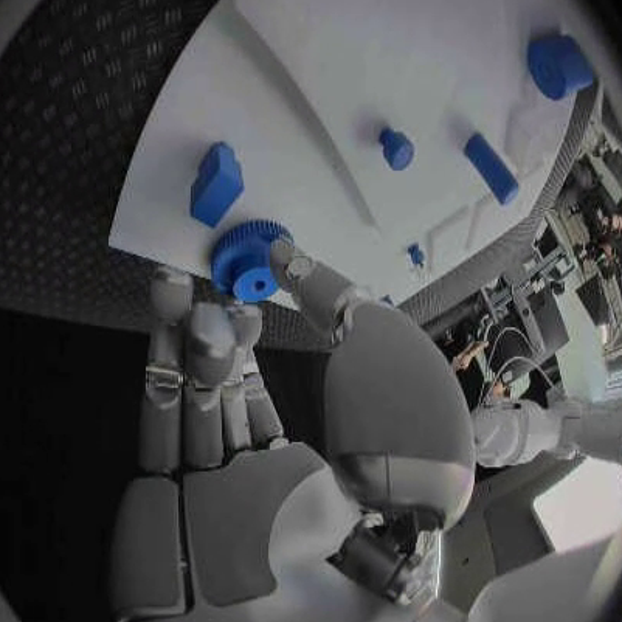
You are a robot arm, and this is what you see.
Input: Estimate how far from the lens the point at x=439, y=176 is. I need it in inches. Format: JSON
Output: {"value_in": 5}
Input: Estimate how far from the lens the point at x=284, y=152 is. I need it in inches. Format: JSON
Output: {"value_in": 4}
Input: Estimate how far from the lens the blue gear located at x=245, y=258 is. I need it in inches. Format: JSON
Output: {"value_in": 5}
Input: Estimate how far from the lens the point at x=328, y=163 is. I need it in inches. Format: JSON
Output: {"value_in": 4}
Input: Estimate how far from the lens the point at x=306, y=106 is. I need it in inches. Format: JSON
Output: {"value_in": 3}
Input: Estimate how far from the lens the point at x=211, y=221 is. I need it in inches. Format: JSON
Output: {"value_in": 3}
